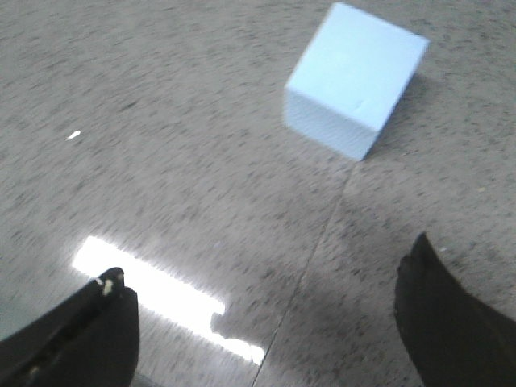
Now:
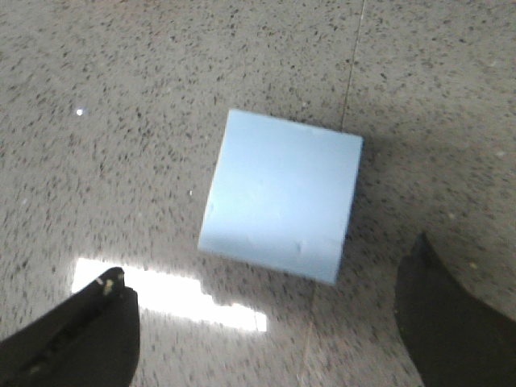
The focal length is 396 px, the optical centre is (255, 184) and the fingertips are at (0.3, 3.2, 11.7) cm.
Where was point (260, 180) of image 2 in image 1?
[343, 50]
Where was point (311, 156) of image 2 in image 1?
[386, 45]
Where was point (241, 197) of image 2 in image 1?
[327, 60]
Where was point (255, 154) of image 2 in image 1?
[347, 35]
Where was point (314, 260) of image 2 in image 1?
[368, 113]
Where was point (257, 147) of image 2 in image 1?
[350, 31]
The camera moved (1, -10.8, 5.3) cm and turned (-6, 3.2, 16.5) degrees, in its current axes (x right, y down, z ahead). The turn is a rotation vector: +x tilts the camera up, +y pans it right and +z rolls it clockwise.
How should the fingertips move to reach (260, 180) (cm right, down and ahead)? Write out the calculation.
In image 1: (343, 50)
Lens distortion: small
Corrected for the turn = (343, 50) rotated by (6, -3.2, -16.5) degrees = (275, -14)
Shift in y = -14 - 180 = -194 px
Pixels from centre = -14 - 184 = -198 px
Depth = (focal length * move down - pixels from centre * move ahead) / shift = (396 * (-10.8) - (-198) * 5.3) / (-194) = (-4276.8 - (-1049.4)) / (-194) = -3227.4 / (-194) = 16.6 cm
Right of the camera = (x - centre x) * depth / focal length = (260 - 255) * 16.6 / 396 = 0.2 cm
Down from the camera = (y - centre y) * depth / focal length = (180 - 184) * 16.6 / 396 = -0.2 cm
Offset = (right, down, depth) - fingertips = (0.2, -0.2, 16.6) - (0.3, 3.2, 11.7) = (-0.1, -3.4, 4.9) cm
Is that point where the fingertips would close? no
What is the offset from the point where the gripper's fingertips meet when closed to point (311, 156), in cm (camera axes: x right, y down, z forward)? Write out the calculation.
In image 1: (386, 45)
Lens distortion: small
Corrected for the turn = (386, 45) rotated by (6, -3.2, -16.5) degrees = (316, -31)
Shift in y = -31 - 156 = -187 px
Pixels from centre = -31 - 184 = -215 px
Depth = (focal length * move down - pixels from centre * move ahead) / shift = (396 * (-10.8) - (-215) * 5.3) / (-187) = (-4276.8 - (-1139.5)) / (-187) = -3137.3 / (-187) = 16.8 cm
Right of the camera = (x - centre x) * depth / focal length = (311 - 255) * 16.8 / 396 = 2.4 cm
Down from the camera = (y - centre y) * depth / focal length = (156 - 184) * 16.8 / 396 = -1.2 cm
Offset = (right, down, depth) - fingertips = (2.4, -1.2, 16.8) - (0.3, 3.2, 11.7) = (2.1, -4.4, 5.1) cm
Is that point where the fingertips would close? no
